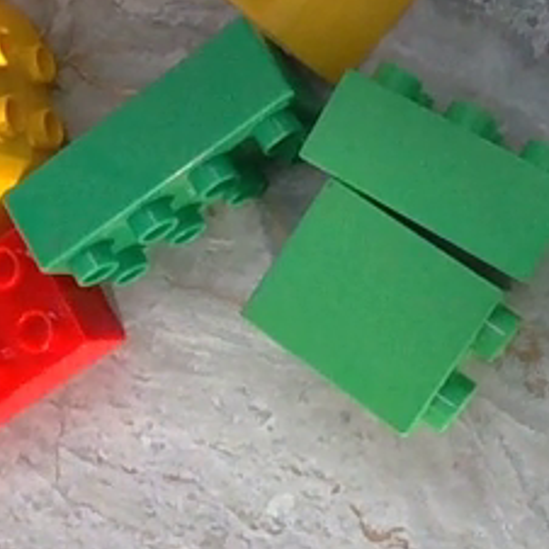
<question>Turn the image a quarter turn anticlockwise: which of the green lego at column 360, row 297 or the green brick at column 445, row 173 is then nearer the left-hand edge?</question>
<answer>The green brick</answer>
<question>To stop the green brick at column 445, row 173 from being pushed sideways into the green lego at column 360, row 297, which side of the green brick at column 445, row 173 should a stopper go on, right or left, as the camera sees it?</question>
<answer>Left</answer>
<question>In a left-right mirrored copy of the photo, which side of the green brick at column 445, row 173 is the green lego at column 360, row 297 on, right or left?</question>
<answer>Right</answer>
